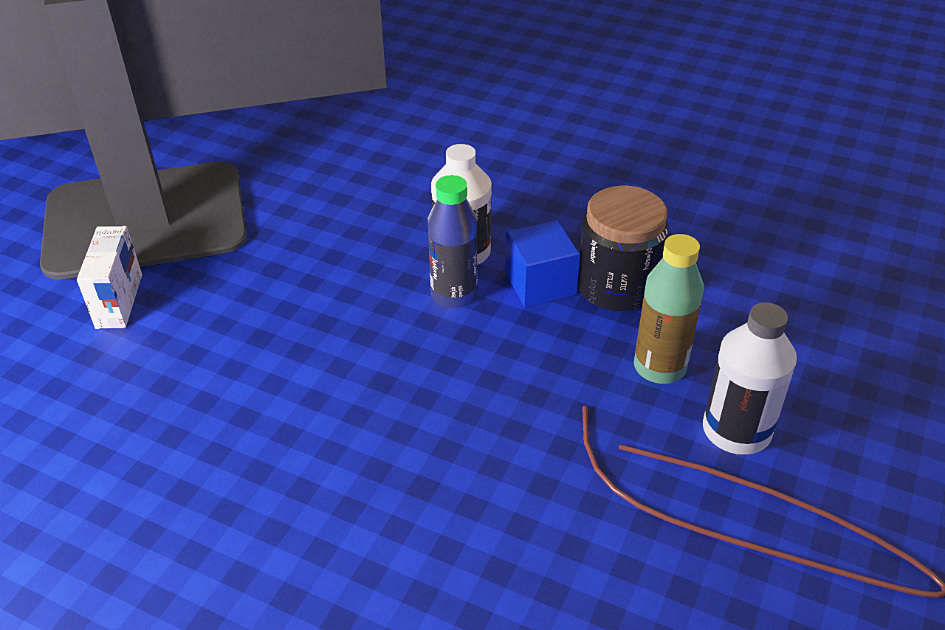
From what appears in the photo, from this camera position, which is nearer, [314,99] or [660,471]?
[660,471]

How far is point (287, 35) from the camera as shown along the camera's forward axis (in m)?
1.013

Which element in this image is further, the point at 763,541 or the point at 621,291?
the point at 621,291

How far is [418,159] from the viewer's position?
1.210 m

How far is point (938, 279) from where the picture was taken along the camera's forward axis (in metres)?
1.044

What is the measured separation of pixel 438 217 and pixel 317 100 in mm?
445

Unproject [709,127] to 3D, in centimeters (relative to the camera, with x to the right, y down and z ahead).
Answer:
(30.2, -23.9, 125.7)

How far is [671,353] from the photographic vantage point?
2.985ft

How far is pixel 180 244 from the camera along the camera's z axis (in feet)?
3.537

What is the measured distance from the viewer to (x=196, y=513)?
835mm

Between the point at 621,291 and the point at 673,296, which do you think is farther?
the point at 621,291

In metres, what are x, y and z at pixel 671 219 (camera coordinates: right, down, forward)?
(0.227, -0.109, 1.121)

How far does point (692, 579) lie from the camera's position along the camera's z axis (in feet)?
2.578

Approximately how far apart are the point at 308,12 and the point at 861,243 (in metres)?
0.645

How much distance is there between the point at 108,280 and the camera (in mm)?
953

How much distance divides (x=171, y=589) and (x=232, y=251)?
41.7 centimetres

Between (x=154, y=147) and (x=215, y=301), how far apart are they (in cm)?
31.2
